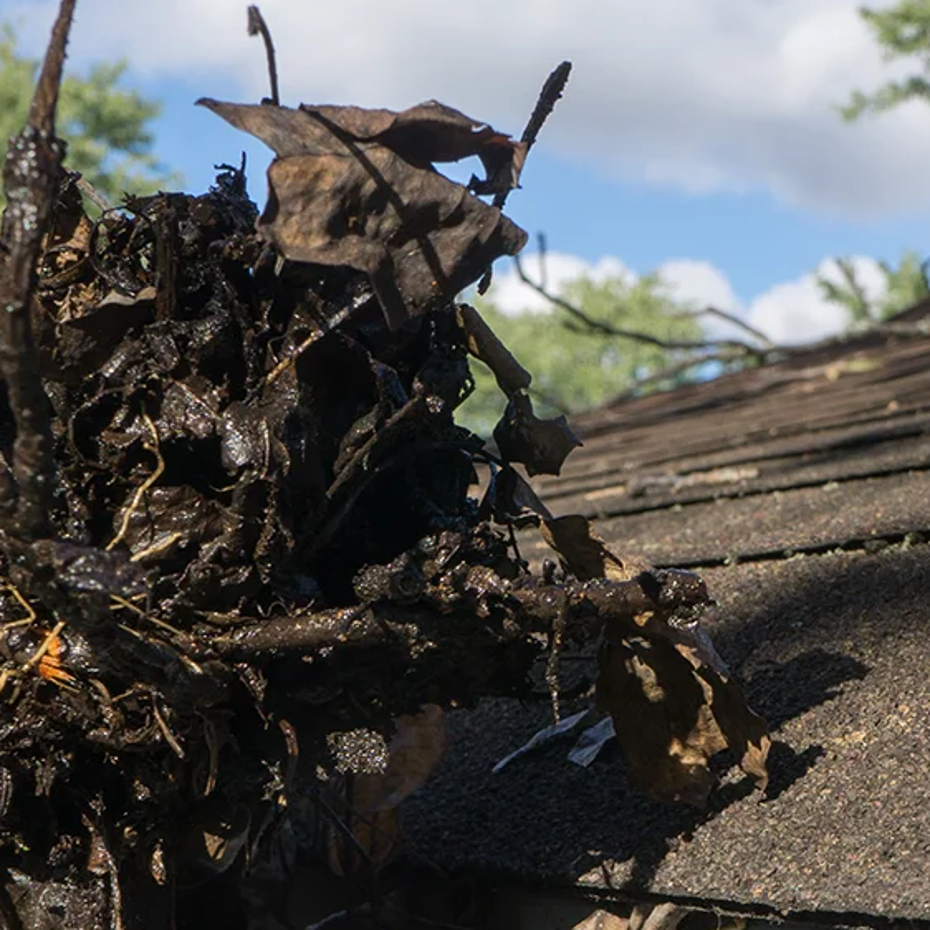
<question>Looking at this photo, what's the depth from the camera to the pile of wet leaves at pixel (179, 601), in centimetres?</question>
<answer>It's roughly 48.8 cm from the lens.</answer>
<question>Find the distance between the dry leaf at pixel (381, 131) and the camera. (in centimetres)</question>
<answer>The camera is 51.4 cm from the dry leaf at pixel (381, 131).</answer>
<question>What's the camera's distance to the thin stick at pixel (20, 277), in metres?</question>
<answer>Maybe 0.455 m.</answer>
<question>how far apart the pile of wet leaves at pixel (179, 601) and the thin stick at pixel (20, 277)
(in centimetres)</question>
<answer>About 6.7 cm, straight-line.</answer>
